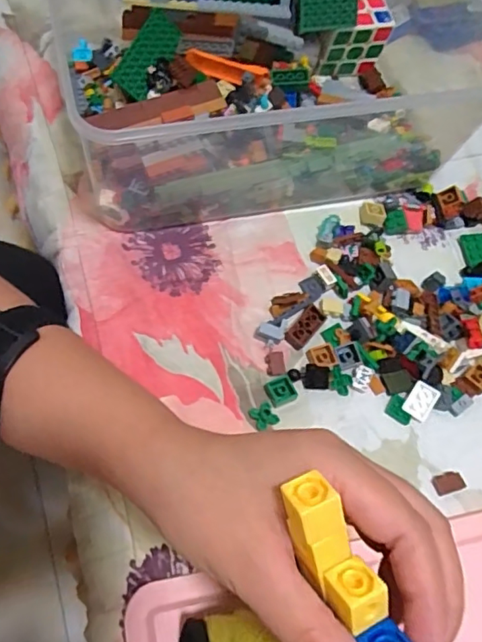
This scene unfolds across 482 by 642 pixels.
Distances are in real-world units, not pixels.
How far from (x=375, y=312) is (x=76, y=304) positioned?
219mm

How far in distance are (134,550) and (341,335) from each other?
201 mm

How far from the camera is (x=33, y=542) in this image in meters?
0.75

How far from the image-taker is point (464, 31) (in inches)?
21.20

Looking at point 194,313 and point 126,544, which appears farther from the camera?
point 194,313

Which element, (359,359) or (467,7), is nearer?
(359,359)

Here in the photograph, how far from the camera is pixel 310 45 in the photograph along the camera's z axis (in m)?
0.46

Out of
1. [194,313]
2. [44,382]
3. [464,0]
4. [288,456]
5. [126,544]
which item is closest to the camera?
[288,456]

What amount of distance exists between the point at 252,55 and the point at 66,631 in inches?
28.42

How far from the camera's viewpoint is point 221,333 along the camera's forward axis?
380 millimetres

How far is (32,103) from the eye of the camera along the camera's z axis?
44.9 centimetres

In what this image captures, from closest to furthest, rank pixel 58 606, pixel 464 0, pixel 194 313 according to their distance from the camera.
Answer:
pixel 194 313, pixel 464 0, pixel 58 606

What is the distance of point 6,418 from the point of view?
0.858 feet

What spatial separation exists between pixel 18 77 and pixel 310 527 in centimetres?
46.4

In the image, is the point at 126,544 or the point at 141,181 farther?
the point at 141,181

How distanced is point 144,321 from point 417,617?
0.24 metres

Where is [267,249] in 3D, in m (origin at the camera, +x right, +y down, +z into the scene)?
(0.019, -0.058, 0.418)

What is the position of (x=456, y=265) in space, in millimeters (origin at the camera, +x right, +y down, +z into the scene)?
(170, -46, 443)

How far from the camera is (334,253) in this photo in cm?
41.6

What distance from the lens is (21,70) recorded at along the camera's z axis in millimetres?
465

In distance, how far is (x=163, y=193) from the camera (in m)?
0.40

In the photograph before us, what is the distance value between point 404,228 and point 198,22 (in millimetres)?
249

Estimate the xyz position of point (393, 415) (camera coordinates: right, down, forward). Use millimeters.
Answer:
(101, 63, 378)
